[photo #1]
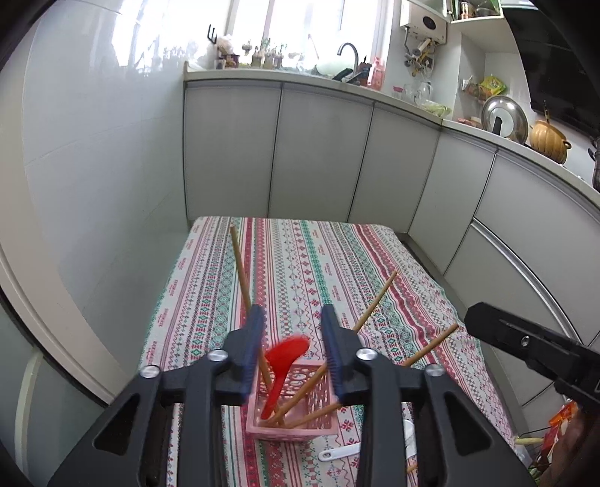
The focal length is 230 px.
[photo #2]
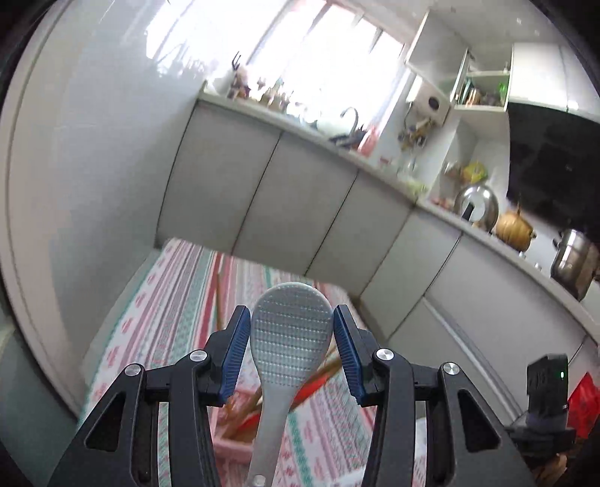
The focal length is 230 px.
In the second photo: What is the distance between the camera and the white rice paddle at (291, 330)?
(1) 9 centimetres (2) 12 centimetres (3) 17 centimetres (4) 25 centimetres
(2)
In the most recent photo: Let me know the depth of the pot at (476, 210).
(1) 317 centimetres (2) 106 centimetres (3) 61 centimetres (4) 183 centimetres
(2)
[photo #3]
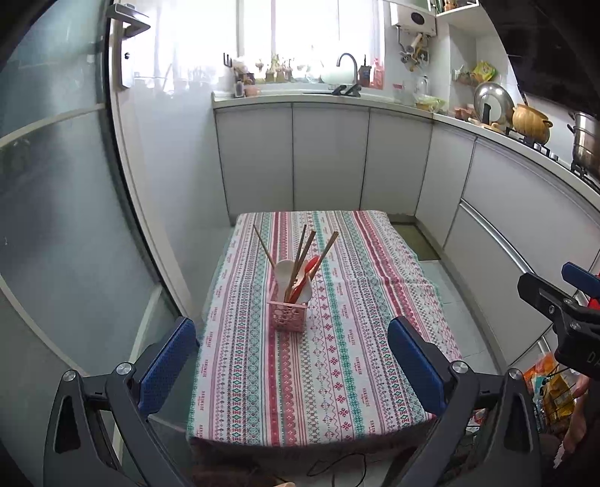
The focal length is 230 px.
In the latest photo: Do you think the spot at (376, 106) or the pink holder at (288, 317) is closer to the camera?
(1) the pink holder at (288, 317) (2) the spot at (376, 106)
(1)
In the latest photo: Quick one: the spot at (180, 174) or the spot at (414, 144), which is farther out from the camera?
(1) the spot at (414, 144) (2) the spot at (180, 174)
(1)
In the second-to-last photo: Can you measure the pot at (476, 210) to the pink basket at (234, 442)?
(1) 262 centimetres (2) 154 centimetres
(2)
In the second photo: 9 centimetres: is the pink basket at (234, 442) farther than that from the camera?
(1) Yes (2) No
(1)
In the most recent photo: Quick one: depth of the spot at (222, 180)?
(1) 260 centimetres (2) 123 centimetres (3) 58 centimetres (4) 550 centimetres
(2)
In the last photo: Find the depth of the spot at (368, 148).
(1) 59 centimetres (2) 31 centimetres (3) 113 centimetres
(3)
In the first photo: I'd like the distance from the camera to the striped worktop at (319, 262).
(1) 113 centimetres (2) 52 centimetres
(2)
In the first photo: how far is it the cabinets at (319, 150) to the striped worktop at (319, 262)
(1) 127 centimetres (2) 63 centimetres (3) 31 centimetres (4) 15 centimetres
(2)
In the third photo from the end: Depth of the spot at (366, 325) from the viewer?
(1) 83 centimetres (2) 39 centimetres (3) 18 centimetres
(2)
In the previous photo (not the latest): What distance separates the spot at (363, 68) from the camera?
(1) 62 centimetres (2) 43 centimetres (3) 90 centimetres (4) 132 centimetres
(4)
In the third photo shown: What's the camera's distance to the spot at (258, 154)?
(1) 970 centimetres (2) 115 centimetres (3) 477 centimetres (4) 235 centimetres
(2)
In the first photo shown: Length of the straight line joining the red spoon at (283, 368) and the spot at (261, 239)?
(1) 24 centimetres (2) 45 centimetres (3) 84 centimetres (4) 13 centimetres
(2)
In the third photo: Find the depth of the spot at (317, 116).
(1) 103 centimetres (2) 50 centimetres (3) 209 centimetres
(1)
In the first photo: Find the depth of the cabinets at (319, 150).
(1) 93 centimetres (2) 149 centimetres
(1)
